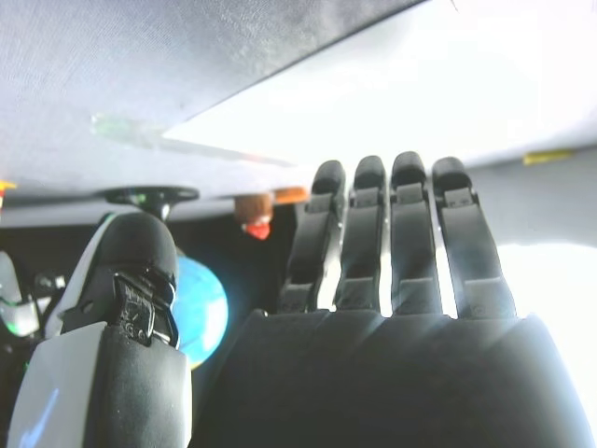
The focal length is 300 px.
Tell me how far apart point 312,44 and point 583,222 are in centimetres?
43.8

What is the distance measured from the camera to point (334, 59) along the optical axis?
5.10 inches

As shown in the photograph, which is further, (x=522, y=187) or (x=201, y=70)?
(x=522, y=187)

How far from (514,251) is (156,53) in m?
0.484

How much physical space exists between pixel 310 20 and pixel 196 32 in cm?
4.1

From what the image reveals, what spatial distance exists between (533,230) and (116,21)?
19.33 inches

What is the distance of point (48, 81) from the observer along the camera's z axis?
119 millimetres

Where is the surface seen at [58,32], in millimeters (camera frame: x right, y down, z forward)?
(-86, -65, 92)

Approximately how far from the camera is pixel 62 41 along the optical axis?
0.317 feet

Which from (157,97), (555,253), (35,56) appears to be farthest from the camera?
(555,253)

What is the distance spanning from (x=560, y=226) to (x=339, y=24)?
43.1 cm

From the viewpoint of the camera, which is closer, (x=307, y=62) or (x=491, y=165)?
(x=307, y=62)

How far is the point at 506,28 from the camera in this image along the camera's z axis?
11.5cm

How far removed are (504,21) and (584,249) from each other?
0.399 metres

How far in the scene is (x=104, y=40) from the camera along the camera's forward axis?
3.92 inches

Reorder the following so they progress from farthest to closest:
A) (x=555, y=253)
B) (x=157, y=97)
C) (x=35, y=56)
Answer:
(x=555, y=253) > (x=157, y=97) > (x=35, y=56)

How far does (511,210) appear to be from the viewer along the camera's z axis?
418 millimetres

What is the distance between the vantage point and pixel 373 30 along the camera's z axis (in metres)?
0.112

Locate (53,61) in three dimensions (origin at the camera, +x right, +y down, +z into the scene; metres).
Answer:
(-0.101, -0.064, 0.107)

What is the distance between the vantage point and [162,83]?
134 millimetres

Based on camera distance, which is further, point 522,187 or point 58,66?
point 522,187

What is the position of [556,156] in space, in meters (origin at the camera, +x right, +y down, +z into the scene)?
(0.308, -0.091, 0.367)

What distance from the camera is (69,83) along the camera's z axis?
4.84 inches
